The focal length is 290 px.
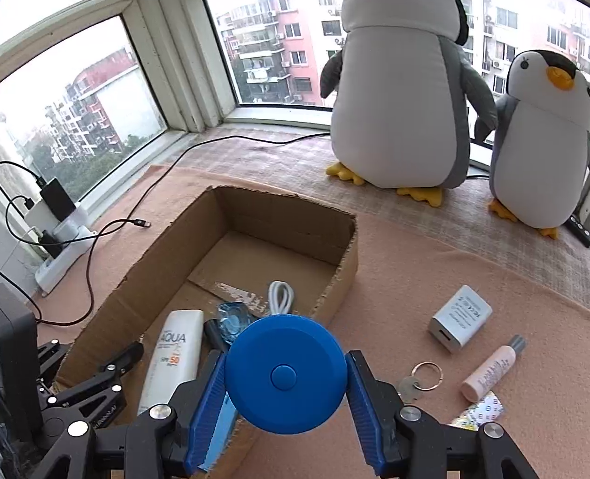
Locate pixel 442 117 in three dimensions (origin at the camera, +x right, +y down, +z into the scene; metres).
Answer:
(0.153, -0.133, 0.259)

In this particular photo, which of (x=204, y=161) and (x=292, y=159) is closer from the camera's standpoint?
(x=292, y=159)

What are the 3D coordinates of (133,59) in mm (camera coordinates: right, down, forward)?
(-315, -381, 438)

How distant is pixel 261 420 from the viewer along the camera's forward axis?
9.4 centimetres

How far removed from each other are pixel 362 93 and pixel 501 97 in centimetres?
16.4

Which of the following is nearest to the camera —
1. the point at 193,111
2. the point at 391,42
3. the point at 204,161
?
the point at 391,42

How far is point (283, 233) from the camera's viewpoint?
287mm

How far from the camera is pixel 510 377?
170 millimetres

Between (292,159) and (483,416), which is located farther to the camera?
(292,159)

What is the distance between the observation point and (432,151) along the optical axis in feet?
0.929

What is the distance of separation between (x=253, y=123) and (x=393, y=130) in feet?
1.114

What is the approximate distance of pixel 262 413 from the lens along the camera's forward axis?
0.310 feet

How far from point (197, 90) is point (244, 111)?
10.9cm

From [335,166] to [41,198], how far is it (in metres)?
0.447

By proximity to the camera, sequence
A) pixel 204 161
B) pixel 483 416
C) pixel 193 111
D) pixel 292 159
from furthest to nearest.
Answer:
pixel 193 111
pixel 204 161
pixel 292 159
pixel 483 416

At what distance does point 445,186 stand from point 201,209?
0.278 meters

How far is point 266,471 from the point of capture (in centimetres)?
15.8

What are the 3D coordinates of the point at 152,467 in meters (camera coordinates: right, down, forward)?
(-0.033, 0.052, 0.045)

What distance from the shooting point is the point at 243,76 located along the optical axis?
524 mm

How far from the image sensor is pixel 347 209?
0.329 metres

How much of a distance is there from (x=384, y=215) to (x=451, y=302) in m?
0.136

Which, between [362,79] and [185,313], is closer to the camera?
[185,313]

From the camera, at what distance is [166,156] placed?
531 mm
